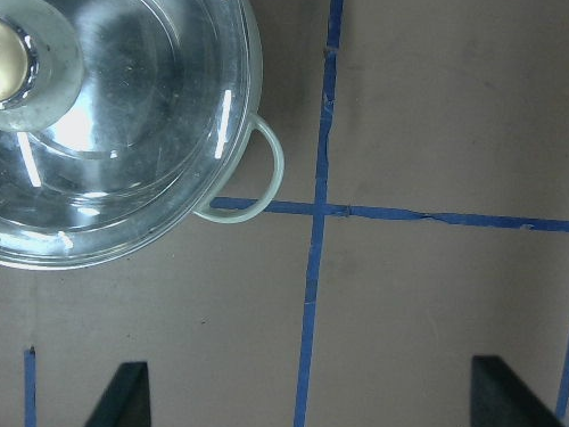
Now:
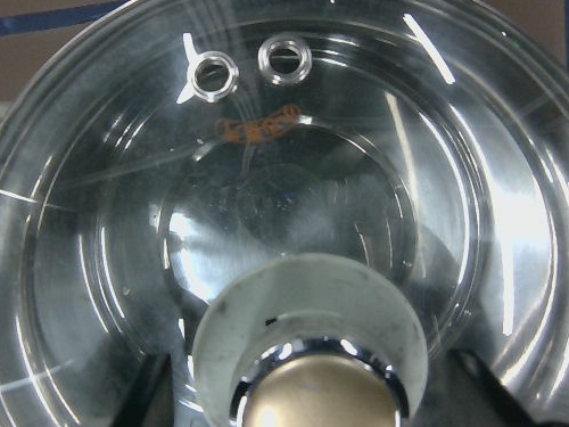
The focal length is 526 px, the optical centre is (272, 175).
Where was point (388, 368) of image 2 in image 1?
[28, 39]
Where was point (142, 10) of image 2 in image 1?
out of view
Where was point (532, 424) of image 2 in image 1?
on the gripper
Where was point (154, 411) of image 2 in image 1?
on the gripper
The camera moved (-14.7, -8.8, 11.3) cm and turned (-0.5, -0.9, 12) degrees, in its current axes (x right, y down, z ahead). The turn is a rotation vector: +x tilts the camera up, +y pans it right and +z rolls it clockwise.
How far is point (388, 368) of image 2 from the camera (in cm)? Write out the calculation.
Match in image 1: (28, 39)
Lens distortion: small
With the camera's turn undone = (28, 39) rotated by (0.5, 0.9, -12) degrees = (14, 88)
Disparity in x = 14 - 388 = -374 px
Pixels from centre = 14 - 272 = -258 px
Depth = (focal length * move right - pixels from centre * move ahead) / disparity = (526 * (-14.7) - (-258) * 11.3) / (-374) = (-7732.2 - (-2915.4)) / (-374) = -4816.8 / (-374) = 12.9 cm
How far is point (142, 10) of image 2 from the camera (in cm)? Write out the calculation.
Match in image 1: out of view, so can't triangulate
Estimated depth ≈ 16.7 cm
